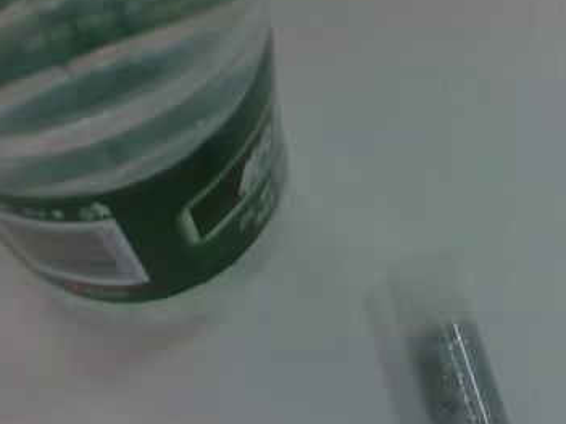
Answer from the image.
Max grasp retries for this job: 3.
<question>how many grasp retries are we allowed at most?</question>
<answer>At most 3 grasp retries are allowed.</answer>
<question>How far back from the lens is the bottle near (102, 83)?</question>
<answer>~0.125 m</answer>
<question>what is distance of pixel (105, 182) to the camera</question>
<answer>~0.142 m</answer>
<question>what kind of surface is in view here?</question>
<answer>It's a plain, pale grey surface.</answer>
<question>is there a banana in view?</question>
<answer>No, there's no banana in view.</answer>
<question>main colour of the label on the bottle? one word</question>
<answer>Green</answer>
